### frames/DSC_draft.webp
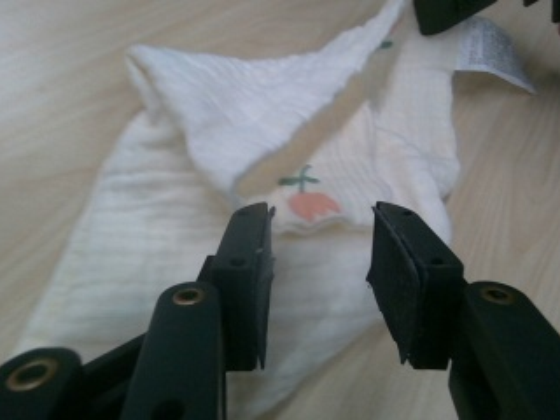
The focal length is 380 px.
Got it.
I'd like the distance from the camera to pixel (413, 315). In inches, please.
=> ~2.9 inches
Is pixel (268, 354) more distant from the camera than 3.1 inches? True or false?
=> True
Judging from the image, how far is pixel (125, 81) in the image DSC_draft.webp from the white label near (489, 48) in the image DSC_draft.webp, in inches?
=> ~8.7 inches
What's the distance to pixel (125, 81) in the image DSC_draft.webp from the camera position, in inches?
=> ~7.3 inches
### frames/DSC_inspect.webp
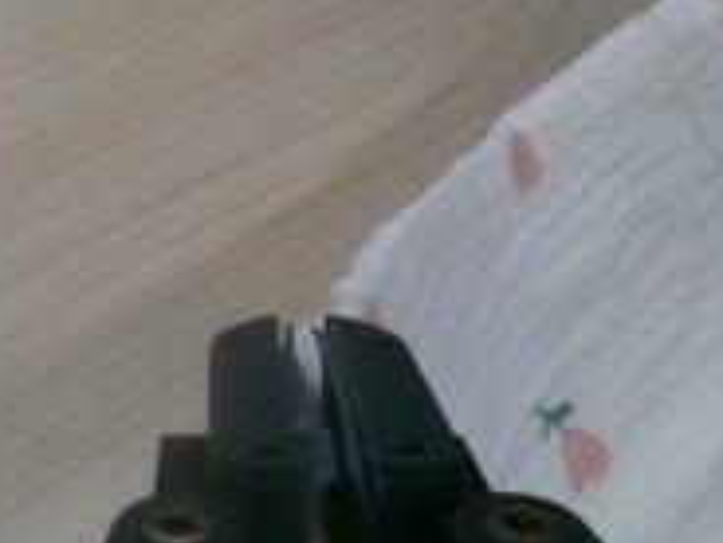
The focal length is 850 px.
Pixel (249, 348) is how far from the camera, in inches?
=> ~4.1 inches
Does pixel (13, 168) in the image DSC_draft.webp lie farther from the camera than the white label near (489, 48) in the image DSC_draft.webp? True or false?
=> False
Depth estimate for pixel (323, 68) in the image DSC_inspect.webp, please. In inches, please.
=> ~12.1 inches
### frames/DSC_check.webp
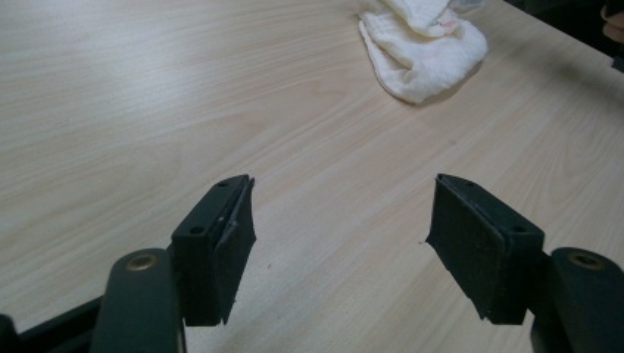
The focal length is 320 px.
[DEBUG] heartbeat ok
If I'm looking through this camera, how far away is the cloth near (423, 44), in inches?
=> ~11.3 inches
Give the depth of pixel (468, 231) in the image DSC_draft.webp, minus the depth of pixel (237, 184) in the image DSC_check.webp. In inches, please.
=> 3.2 inches
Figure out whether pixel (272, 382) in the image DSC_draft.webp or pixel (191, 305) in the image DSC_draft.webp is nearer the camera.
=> Pixel (191, 305) in the image DSC_draft.webp
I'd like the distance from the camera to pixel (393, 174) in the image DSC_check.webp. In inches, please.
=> ~8.4 inches
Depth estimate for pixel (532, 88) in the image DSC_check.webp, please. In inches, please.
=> ~13.2 inches
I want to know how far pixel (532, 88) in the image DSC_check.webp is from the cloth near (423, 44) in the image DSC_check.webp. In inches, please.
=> ~5.7 inches
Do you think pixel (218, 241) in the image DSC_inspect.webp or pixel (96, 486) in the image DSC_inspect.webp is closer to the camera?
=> Pixel (96, 486) in the image DSC_inspect.webp
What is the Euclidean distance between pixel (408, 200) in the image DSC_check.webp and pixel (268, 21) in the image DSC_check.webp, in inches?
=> ~8.6 inches
